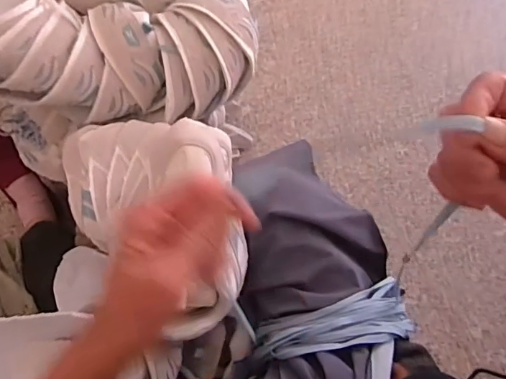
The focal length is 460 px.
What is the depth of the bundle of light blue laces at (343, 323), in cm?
53.8
